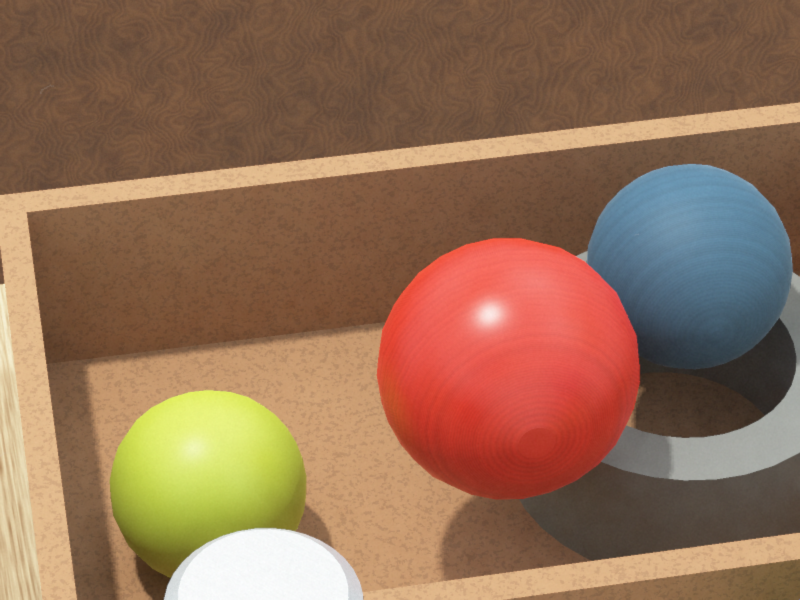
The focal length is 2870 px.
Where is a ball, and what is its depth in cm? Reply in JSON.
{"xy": [694, 264], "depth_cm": 90.1}
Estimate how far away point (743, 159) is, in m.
0.995
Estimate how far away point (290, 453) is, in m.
0.908
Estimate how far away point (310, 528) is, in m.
0.949
